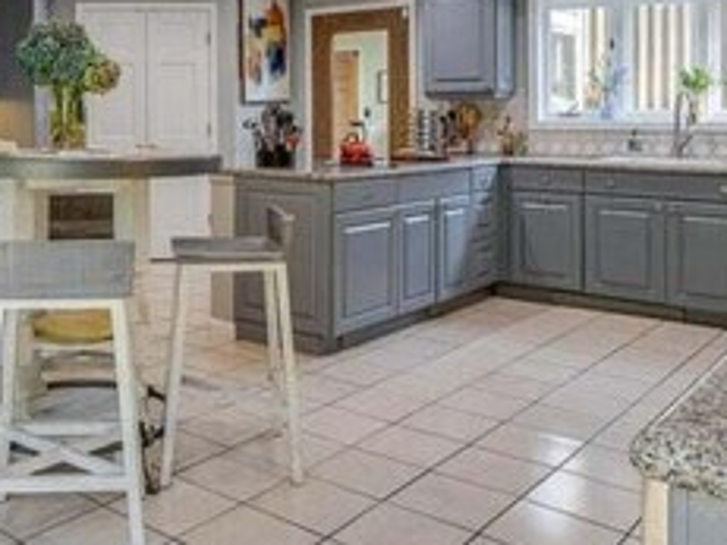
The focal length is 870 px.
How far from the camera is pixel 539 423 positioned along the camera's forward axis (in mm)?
3658

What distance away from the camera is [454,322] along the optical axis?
17.2 ft

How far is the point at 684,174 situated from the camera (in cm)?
523

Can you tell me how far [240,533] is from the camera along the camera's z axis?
101 inches

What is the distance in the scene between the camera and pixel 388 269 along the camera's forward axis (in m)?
4.76

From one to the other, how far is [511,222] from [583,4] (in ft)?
5.57

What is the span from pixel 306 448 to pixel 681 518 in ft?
7.71

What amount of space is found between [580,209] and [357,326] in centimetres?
181

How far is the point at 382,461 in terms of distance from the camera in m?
3.17

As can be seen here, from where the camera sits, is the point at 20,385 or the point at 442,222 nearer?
the point at 20,385

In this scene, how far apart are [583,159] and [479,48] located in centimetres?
103

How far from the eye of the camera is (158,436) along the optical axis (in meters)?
3.10

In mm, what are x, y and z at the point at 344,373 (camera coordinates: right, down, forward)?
(-119, 436, 4172)

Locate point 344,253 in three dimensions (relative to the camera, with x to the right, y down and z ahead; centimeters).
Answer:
(-12, -11, 443)

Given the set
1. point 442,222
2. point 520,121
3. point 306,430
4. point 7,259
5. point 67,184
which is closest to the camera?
point 7,259

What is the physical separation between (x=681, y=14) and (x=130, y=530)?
16.7 ft

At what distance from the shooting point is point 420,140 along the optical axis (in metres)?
6.60

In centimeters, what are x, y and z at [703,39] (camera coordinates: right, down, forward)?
(212, -153, 597)

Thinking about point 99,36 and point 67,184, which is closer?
point 67,184

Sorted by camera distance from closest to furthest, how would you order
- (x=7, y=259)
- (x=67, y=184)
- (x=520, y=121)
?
(x=7, y=259) → (x=67, y=184) → (x=520, y=121)

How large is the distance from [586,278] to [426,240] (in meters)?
1.15

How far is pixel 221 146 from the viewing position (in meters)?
7.09
